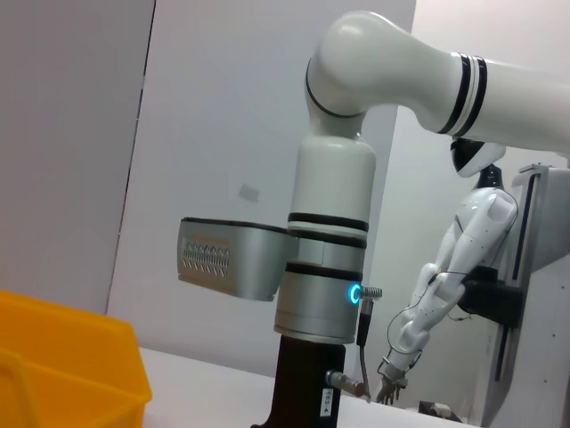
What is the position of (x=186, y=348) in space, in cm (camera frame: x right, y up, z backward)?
(-14.6, -20.8, -85.8)

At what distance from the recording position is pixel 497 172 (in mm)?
1974

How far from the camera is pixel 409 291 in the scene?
2597 millimetres

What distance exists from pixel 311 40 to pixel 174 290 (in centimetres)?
44.2

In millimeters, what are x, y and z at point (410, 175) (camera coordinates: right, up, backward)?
(623, 195, -2586)

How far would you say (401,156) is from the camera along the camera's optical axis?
259.0cm

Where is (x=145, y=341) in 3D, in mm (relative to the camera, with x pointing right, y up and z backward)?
(-212, -198, -866)

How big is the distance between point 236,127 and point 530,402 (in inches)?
62.29

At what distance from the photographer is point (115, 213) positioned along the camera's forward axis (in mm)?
856

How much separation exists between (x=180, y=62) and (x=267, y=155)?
20.1 centimetres

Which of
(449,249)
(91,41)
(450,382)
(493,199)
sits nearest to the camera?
(91,41)

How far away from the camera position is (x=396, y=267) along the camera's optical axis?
2.606 m

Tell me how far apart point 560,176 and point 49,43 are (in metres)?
1.727

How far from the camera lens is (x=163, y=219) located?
861mm

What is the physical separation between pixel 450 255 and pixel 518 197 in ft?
1.047

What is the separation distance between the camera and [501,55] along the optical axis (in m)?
2.407

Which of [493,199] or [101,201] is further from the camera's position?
[493,199]

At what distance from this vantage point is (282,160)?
0.836 meters

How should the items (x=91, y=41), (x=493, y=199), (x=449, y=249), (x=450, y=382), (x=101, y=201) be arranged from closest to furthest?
(x=91, y=41), (x=101, y=201), (x=493, y=199), (x=449, y=249), (x=450, y=382)

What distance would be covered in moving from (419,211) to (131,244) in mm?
1941

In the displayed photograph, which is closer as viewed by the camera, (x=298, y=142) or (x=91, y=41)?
(x=91, y=41)

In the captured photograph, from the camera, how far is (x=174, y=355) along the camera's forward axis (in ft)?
2.714
